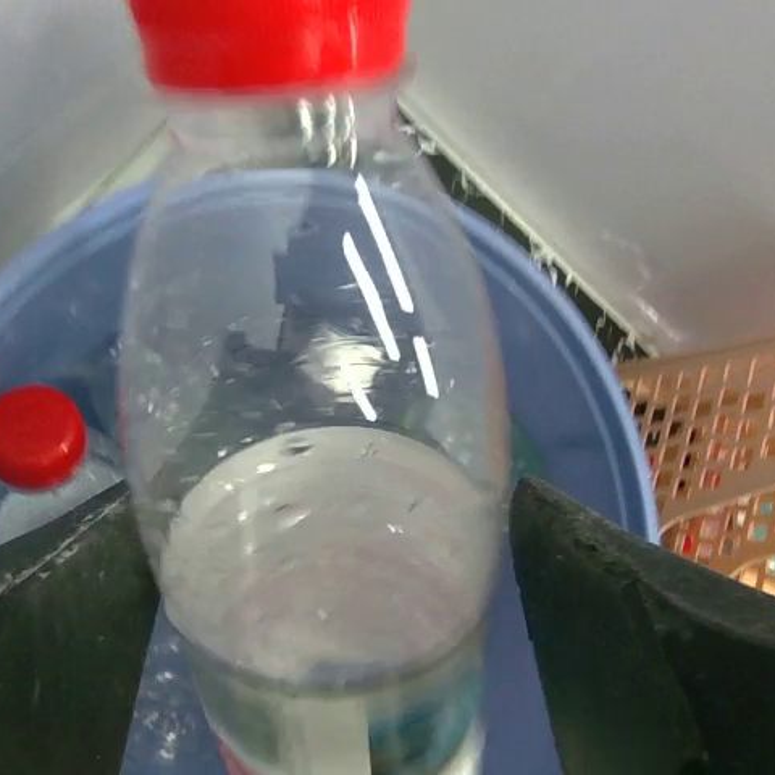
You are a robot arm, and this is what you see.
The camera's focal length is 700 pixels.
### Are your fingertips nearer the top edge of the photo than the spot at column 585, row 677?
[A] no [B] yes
[B]

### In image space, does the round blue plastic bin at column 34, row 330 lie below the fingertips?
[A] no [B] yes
[A]

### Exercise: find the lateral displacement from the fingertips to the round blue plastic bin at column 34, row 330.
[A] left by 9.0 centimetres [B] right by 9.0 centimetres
[A]

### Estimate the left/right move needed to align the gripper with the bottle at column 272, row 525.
Left by 1.0 centimetres.

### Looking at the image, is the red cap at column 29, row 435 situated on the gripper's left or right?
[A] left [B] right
[A]

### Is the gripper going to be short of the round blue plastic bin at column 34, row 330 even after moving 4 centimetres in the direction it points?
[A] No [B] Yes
[B]

